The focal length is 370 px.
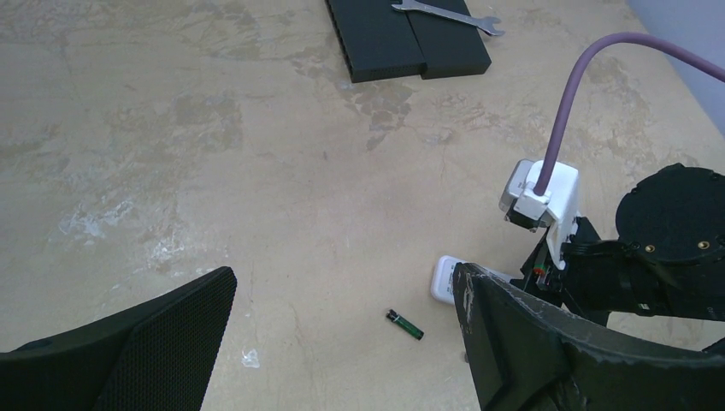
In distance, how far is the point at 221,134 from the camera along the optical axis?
0.425 meters

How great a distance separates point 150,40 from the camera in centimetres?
45.1

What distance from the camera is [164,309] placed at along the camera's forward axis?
0.304 feet

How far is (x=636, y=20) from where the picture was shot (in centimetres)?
65.2

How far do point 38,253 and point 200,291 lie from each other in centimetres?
35.7

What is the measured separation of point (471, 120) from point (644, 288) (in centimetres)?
30.9

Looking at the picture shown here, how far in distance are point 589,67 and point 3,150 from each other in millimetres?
779

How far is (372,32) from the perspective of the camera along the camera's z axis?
49.0cm

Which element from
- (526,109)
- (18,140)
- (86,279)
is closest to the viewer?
(86,279)

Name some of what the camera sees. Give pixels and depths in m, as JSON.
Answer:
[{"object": "green battery", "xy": [404, 325], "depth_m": 0.382}]

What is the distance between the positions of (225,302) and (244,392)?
25.8 centimetres

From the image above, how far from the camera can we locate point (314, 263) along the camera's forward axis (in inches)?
15.50

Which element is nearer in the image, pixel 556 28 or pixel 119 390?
pixel 119 390

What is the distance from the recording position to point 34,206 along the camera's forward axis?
36.1 centimetres

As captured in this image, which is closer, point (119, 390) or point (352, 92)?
point (119, 390)

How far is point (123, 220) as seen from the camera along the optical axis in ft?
1.222

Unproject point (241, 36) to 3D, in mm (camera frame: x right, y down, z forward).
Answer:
(-166, -226, 478)

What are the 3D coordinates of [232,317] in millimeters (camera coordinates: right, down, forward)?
(-134, 107, 360)
